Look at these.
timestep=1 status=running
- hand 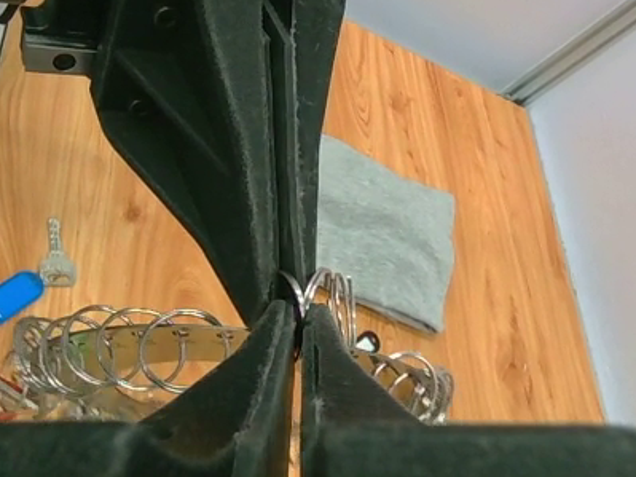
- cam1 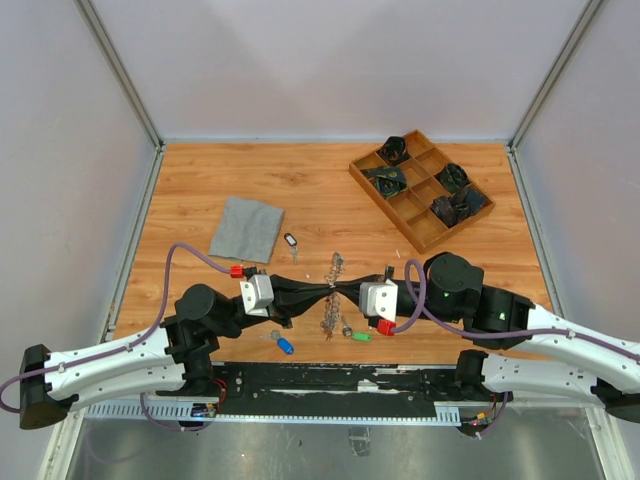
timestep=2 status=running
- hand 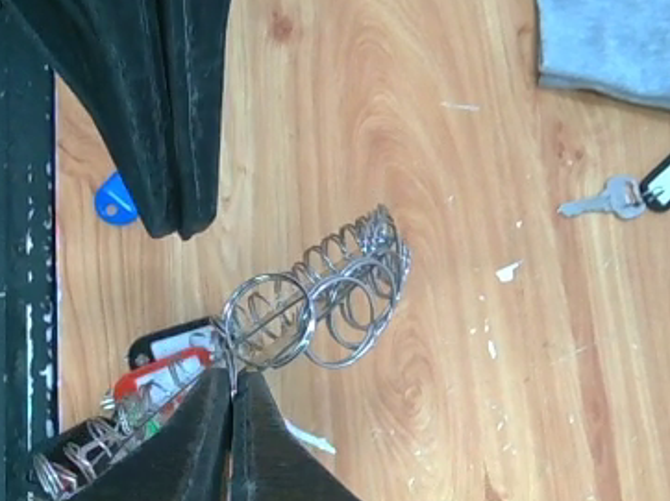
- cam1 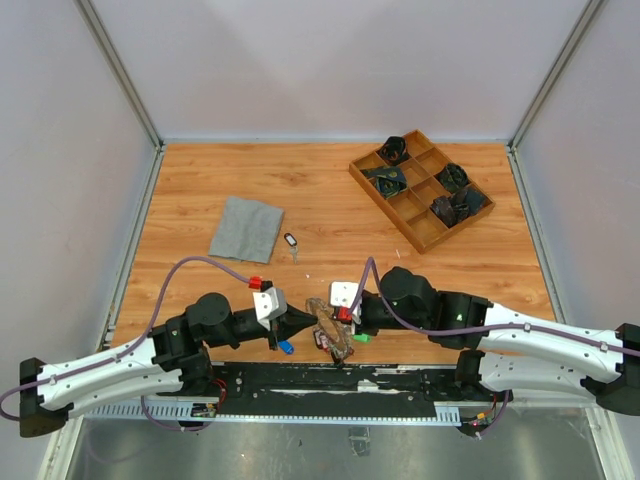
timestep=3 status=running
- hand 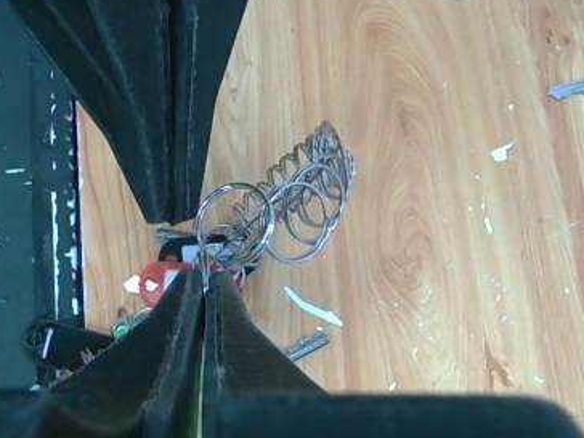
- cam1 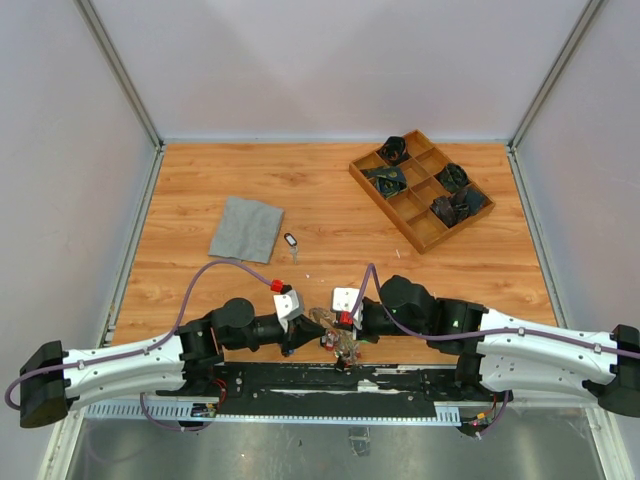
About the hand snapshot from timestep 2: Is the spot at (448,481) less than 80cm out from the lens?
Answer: yes
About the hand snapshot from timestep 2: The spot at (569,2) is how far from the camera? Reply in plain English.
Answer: It's 42.5cm away.
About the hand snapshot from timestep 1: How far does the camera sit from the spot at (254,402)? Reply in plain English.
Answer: The spot at (254,402) sits about 8.6cm away.
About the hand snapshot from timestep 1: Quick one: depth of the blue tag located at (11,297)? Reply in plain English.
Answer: Roughly 40.8cm.
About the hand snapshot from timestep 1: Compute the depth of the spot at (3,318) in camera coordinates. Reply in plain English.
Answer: Looks like 40.3cm.
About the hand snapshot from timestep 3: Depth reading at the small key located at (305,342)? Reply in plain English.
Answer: Around 30.7cm.
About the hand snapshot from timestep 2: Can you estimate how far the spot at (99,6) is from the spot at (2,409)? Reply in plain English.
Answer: Looks like 24.1cm.
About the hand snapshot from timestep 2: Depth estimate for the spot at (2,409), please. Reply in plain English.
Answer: 29.6cm from the camera.
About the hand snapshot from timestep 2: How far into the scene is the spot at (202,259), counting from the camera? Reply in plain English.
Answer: Around 33.9cm.
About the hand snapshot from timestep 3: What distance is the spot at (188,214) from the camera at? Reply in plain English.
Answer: Roughly 17.2cm.
